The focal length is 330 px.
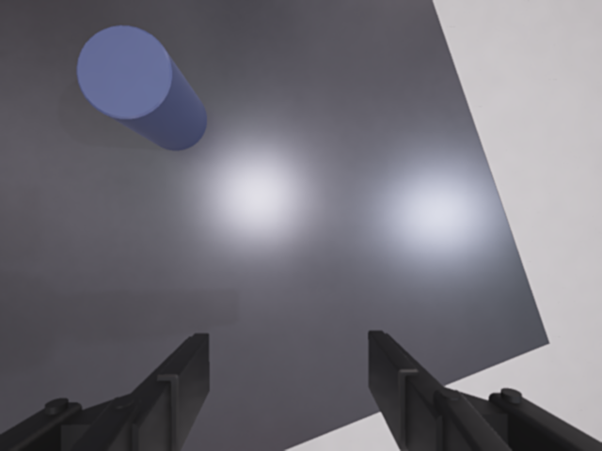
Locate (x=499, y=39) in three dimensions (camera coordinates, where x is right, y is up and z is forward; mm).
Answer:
(531, 496, 889)

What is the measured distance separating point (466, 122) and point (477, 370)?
0.197 m

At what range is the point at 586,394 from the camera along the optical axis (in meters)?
0.928

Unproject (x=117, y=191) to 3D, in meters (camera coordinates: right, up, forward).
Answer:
(-0.136, 0.025, 0.246)

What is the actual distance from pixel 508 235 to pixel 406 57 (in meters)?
0.160

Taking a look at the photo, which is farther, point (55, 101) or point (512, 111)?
point (512, 111)

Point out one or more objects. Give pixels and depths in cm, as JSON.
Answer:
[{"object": "cylinder", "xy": [140, 87], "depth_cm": 16.6}]

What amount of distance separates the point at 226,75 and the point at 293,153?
3.01 inches

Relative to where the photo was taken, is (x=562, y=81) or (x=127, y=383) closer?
(x=127, y=383)

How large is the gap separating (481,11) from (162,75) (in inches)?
40.51

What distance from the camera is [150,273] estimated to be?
0.249 metres

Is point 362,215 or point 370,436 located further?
point 370,436

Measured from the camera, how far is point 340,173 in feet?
0.838

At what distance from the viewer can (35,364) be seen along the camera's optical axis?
0.246m

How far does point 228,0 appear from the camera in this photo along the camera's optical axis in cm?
24.7

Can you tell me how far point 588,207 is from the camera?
0.915m

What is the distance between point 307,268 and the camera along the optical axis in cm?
25.6

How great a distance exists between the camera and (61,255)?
0.245m
